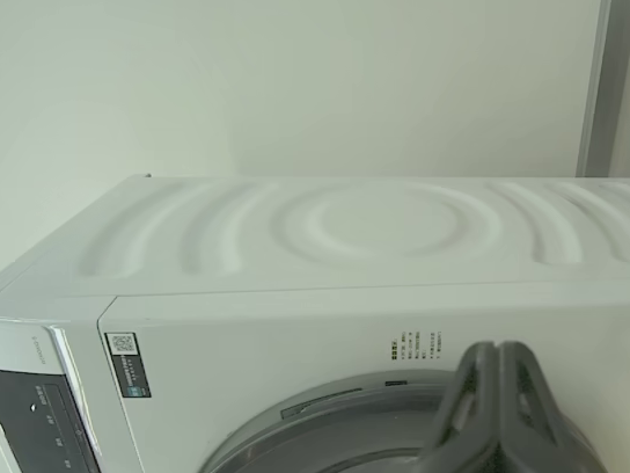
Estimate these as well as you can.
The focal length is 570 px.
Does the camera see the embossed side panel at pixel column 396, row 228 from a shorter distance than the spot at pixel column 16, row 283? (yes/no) No.
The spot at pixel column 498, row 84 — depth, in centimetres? 84.6 centimetres or so.
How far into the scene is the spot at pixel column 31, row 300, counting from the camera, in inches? I'd say 19.3 inches.
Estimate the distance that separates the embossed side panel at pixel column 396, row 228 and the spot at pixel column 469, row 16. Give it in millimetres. Just about 399 millimetres.
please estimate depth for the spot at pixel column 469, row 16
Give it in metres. Somewhere near 0.823 metres.
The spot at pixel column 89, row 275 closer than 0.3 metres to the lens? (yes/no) No.
